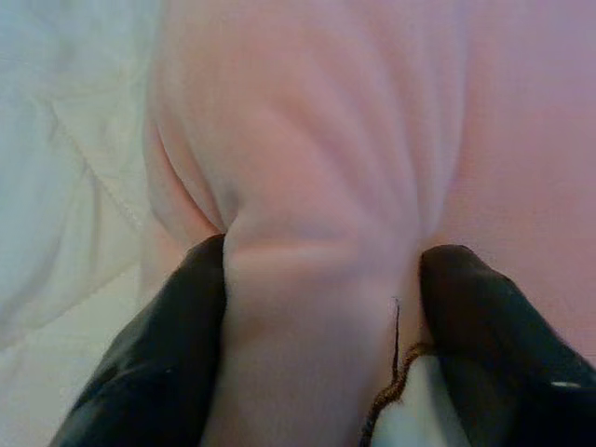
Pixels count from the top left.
[request] Point column 47, row 318 vs point column 266, row 330: is the first one nearer the camera?
[reply] Nope.
[request] Is the camera closer to point column 317, row 163 than to point column 463, row 84?
[reply] Yep.
[request] the depth at point column 238, row 300? No need to be exact.
[reply] About 7 cm.
[request] Could you check which is nearer to the camera, point column 545, row 206 or point column 480, row 285?
[reply] Point column 480, row 285.
[request] What's the length of the vector from point column 238, row 300 to point column 317, row 163? No need to be exact.
[reply] About 3 cm.
